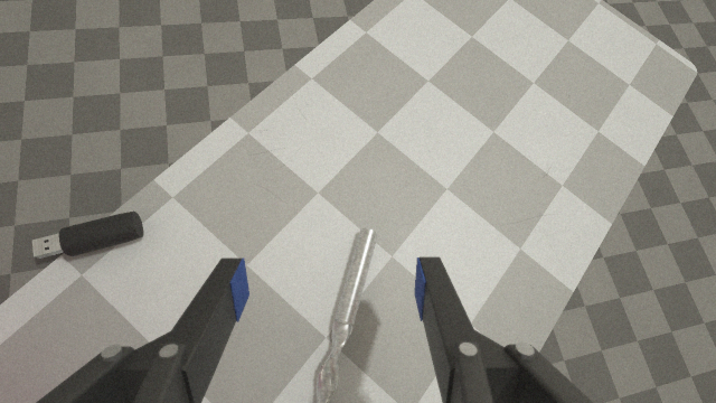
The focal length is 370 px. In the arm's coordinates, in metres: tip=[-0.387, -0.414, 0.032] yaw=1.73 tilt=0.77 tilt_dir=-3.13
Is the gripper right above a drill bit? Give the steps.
Drill bit: at (346, 312)
Going straight down, the gripper lands at: (325, 288)
Gap right in the picture ~ 0.010 m
Gap up in the picture ~ -0.013 m
Picture right, in the arm's axes = (cos(yaw), sin(yaw)) = (cos(1.73), sin(1.73)) = (-0.159, 0.987)
Picture up, in the arm's axes = (-sin(yaw), cos(yaw)) = (-0.987, -0.159)
Move = gap right * picture right + gap up * picture up = 0.010 * (-0.159, 0.987) + (-0.013) * (-0.987, -0.159) = (0.011, 0.012) m
Target = tip + move = (-0.387, -0.414) + (0.011, 0.012) = (-0.376, -0.402) m
Length of the move = sqrt(0.011**2 + 0.012**2) = 0.016 m
Lined up (within 0.02 m)? 0.016 < 0.02, so yes
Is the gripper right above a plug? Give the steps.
Plug: at (91, 235)
Going straight down, the gripper lands at: (325, 288)
Gap right in the picture ~ -0.108 m
Gap up in the picture ~ 0.020 m
Picture right, in the arm's axes = (cos(yaw), sin(yaw)) = (cos(1.73), sin(1.73)) = (-0.159, 0.987)
Picture up, in the arm's axes = (-sin(yaw), cos(yaw)) = (-0.987, -0.159)
Move = gap right * picture right + gap up * picture up = -0.108 * (-0.159, 0.987) + 0.020 * (-0.987, -0.159) = (-0.003, -0.110) m
Target = tip + move = (-0.387, -0.414) + (-0.003, -0.110) = (-0.390, -0.524) m
Length of the move = sqrt((-0.003)**2 + (-0.110)**2) = 0.110 m
Lined up (within 0.02 m)? 0.110 >= 0.02, so no
